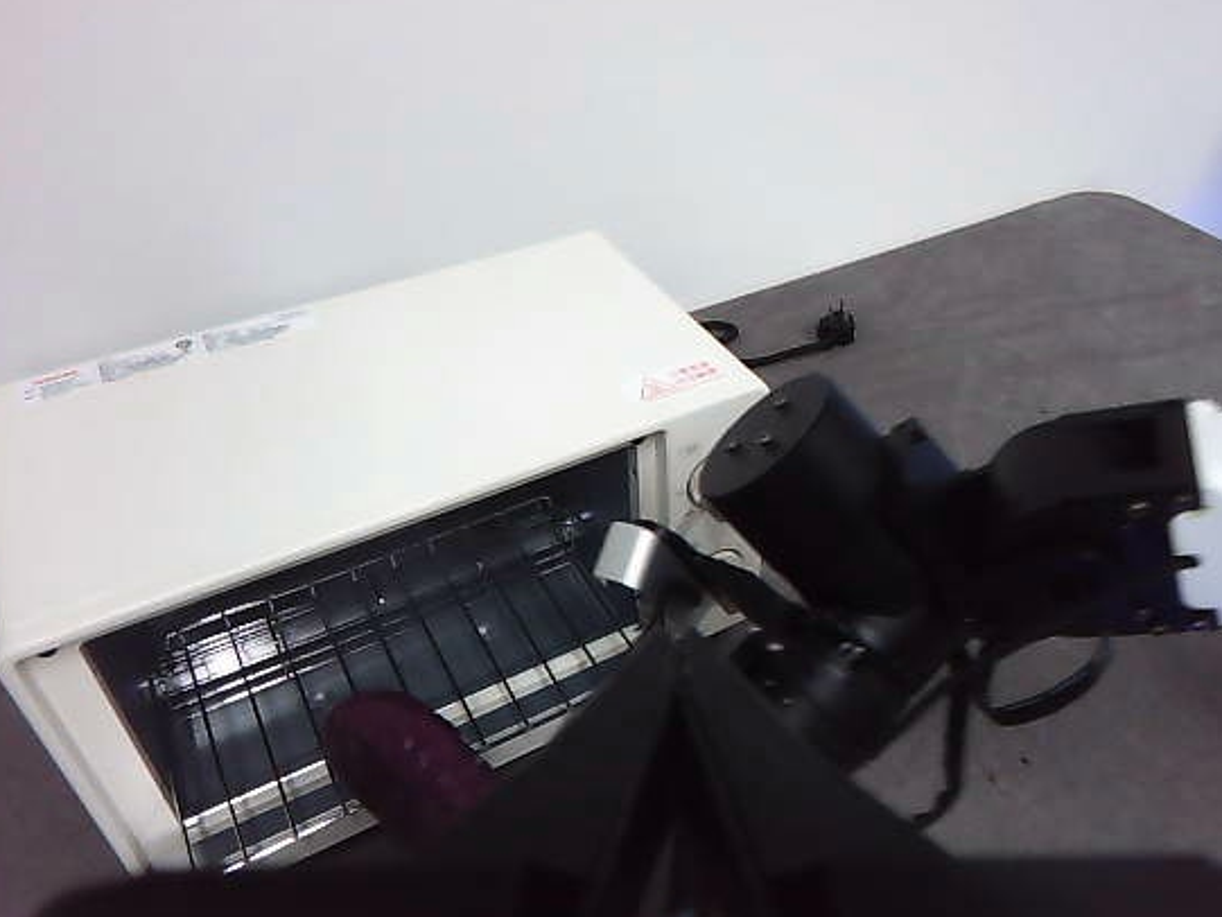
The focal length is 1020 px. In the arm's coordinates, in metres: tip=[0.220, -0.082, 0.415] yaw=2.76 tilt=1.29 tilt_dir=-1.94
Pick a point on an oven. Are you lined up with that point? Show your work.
Oven: pixel (344, 412)
Going straight down, the gripper lands: below the picture
Gap right in the picture: about -0.172 m
Gap up in the picture: about 0.346 m
Picture right, in the arm's axes = (cos(yaw), sin(yaw)) = (cos(2.76), sin(2.76)) = (-0.928, 0.372)
Picture up, in the arm's axes = (-sin(yaw), cos(yaw)) = (-0.372, -0.928)
Move = gap right * picture right + gap up * picture up = -0.172 * (-0.928, 0.372) + 0.346 * (-0.372, -0.928) = (0.031, -0.385) m
New position = tip + move = (0.220, -0.082) + (0.031, -0.385) = (0.251, -0.467) m
Distance to move = sqrt(0.031^2 + (-0.385)^2) = 0.386 m
Lined up (within 0.02 m)? 0.386 >= 0.02, so no
